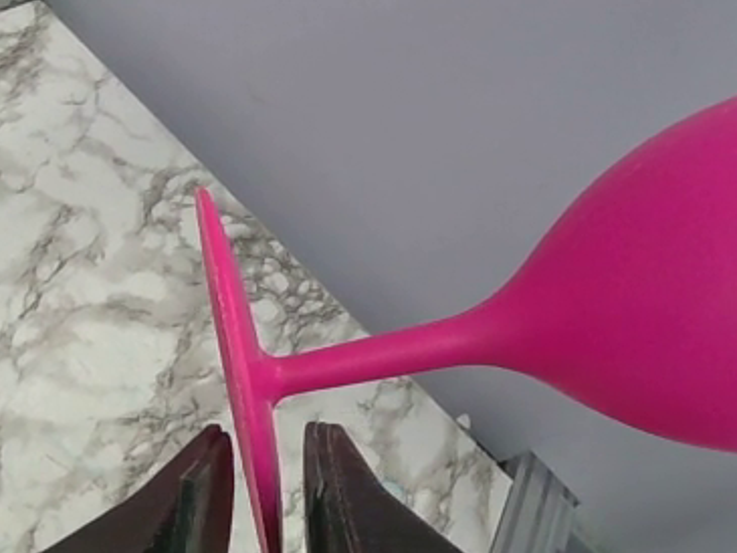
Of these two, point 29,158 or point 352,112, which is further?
point 352,112

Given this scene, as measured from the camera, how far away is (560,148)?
28.78 inches

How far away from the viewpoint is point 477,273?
2.684ft

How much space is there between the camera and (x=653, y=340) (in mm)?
132

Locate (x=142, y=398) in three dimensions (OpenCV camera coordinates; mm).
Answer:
(-180, 97, 613)

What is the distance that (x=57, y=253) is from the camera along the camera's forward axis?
0.634m

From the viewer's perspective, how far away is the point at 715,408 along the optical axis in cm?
13.5

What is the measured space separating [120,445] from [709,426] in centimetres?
51.5

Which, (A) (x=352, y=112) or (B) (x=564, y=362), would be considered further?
(A) (x=352, y=112)

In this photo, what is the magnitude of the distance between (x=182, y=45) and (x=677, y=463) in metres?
0.672

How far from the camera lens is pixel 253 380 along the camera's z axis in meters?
0.124

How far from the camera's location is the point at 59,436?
0.549 meters

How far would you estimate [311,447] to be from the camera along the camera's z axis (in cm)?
12.6

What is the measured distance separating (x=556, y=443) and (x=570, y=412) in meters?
0.047

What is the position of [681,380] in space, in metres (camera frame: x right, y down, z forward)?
(0.051, 0.017, 0.133)

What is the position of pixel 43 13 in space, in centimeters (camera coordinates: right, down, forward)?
(-32.0, -25.8, 77.4)

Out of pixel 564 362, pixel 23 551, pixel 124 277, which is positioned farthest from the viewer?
pixel 124 277

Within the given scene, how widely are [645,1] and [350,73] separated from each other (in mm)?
260

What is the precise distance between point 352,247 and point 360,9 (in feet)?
0.787

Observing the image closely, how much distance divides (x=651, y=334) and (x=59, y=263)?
58.1cm

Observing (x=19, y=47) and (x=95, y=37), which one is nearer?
(x=19, y=47)

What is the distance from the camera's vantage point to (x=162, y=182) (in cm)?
75.9

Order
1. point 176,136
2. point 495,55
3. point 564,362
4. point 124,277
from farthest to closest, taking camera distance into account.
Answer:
point 176,136 → point 495,55 → point 124,277 → point 564,362
